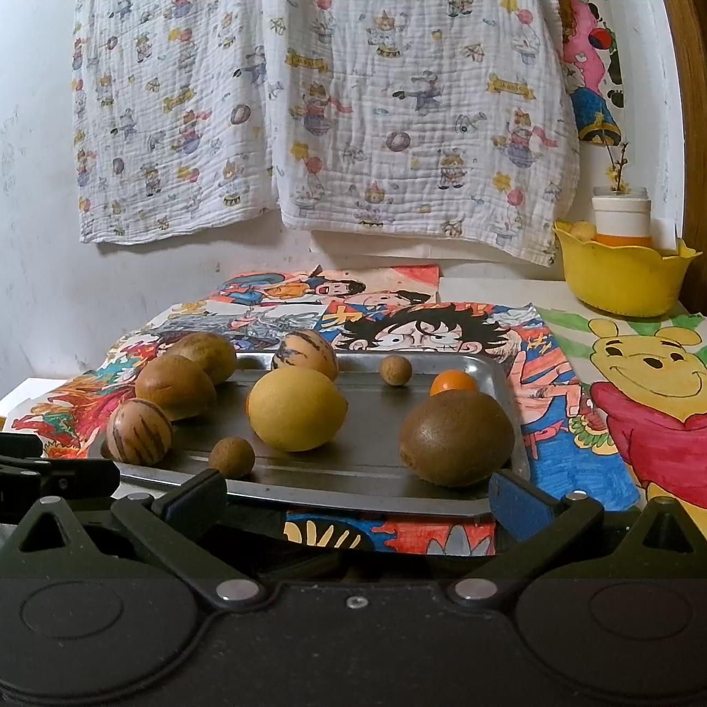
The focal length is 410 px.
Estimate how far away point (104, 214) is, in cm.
69.6
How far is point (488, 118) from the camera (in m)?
0.475
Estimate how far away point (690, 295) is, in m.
0.423
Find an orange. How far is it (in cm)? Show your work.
Pixel: (457, 376)
Opposite edges: (432, 383), (473, 379)
Apparent size = √((473 − 432)² + (383 − 379)²) = 41 px
Real size ≈ 3.0 cm
Depth = focal length × real size ÷ apparent size = 410 × 3.0 ÷ 41 = 30.0 cm
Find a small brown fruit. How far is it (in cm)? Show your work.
Pixel: (233, 457)
Opposite edges: (213, 447), (253, 467)
Apparent size = √((253 − 213)² + (467 − 447)²) = 45 px
Real size ≈ 2.7 cm
Depth = focal length × real size ÷ apparent size = 410 × 2.7 ÷ 45 = 24.6 cm
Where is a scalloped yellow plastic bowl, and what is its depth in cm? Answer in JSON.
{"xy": [629, 280], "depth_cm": 39.1}
